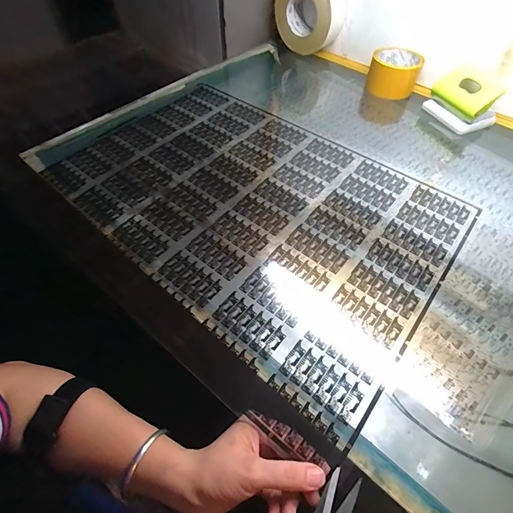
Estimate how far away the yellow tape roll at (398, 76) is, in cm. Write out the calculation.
Edges: (401, 48), (387, 99)
Physical size ≈ 10.3 cm
Size in pixels = √((401 − 387)² + (99 − 48)²) = 53 px
Focal length ≈ 310 px
Depth = focal length × physical size / size in pixels = 310 × 10.3 / 53 = 60.2 cm
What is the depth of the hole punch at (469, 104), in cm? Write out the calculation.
Edges: (435, 81), (495, 121)
Physical size ≈ 12.3 cm
Size in pixels = √((495 − 435)² + (121 − 81)²) = 72 px
Depth = focal length × physical size / size in pixels = 310 × 12.3 / 72 = 53.0 cm
